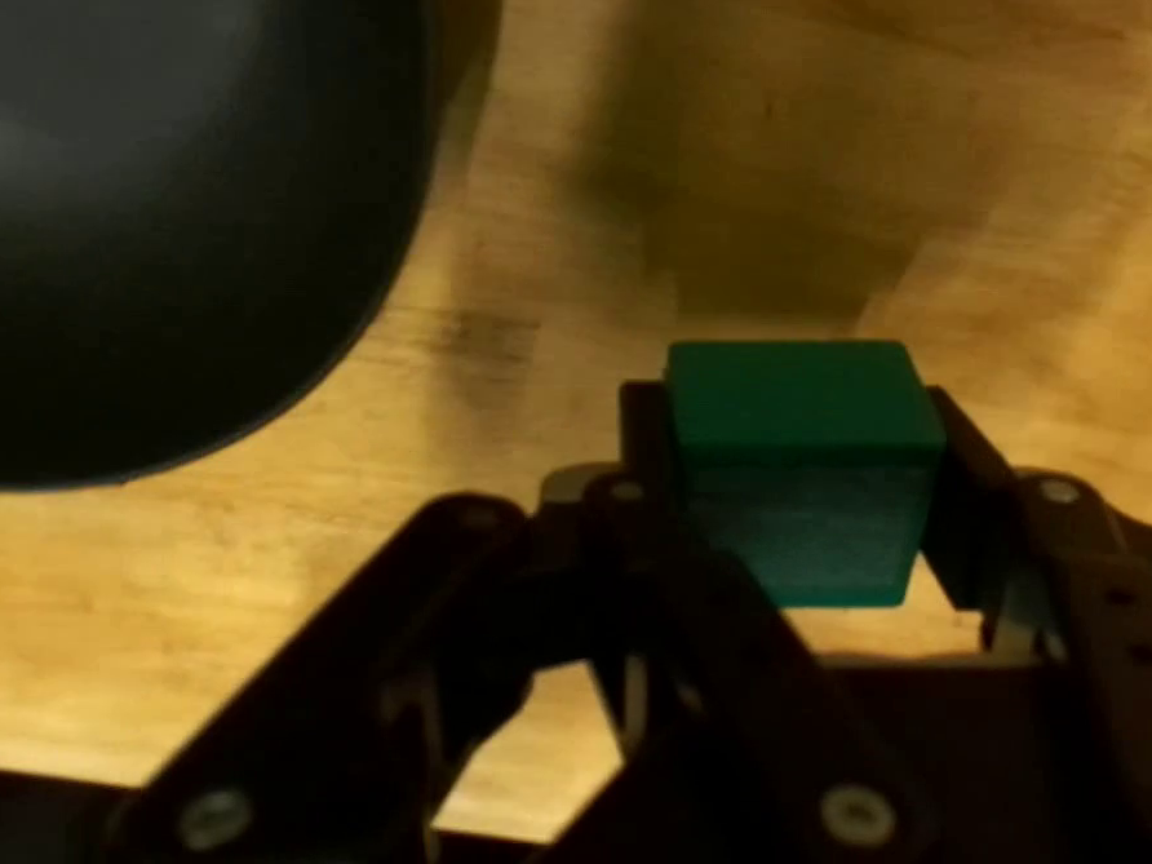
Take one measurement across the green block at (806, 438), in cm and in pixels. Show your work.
Real size ≈ 4.5 cm
Edge pixels: (805, 341), (809, 607)
Apparent size = sqrt((809 - 805)^2 + (607 - 341)^2) = 266 px
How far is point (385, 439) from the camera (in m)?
0.236
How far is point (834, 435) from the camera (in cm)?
14.4
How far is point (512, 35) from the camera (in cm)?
18.5
